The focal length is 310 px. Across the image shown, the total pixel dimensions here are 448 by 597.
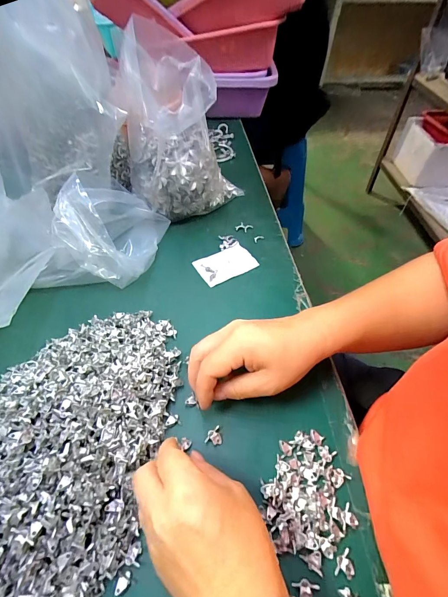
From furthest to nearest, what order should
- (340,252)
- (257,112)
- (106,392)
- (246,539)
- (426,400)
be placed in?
(340,252) > (257,112) > (106,392) > (426,400) > (246,539)

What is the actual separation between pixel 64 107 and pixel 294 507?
50.4cm

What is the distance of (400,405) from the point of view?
0.229 m

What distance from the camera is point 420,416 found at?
0.204 m

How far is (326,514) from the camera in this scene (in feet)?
0.795

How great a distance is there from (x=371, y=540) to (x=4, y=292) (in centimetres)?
44.7

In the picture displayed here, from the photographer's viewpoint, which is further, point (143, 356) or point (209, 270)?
point (209, 270)

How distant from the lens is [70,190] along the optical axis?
0.356 m

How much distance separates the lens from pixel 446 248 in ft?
0.943

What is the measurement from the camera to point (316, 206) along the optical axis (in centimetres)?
154.4

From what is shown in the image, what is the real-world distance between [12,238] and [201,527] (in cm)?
39.1

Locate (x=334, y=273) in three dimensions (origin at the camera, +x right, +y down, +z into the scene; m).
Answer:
(0.538, -0.123, 1.486)

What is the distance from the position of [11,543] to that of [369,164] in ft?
7.388

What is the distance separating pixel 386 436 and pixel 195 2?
68.4 cm

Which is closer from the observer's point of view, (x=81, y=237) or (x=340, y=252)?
(x=81, y=237)

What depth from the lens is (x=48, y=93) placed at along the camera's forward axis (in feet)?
1.260

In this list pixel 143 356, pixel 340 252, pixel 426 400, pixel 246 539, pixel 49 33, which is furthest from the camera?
pixel 340 252

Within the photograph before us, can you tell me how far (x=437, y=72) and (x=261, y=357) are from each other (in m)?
1.438

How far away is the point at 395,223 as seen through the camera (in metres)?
1.573

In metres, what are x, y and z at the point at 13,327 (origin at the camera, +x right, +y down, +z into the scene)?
(-0.256, 0.036, 0.371)

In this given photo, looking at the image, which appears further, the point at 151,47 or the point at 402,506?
the point at 151,47

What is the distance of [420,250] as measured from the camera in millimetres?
1563

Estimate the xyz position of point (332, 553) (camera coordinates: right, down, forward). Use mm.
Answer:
(81, 190, 227)
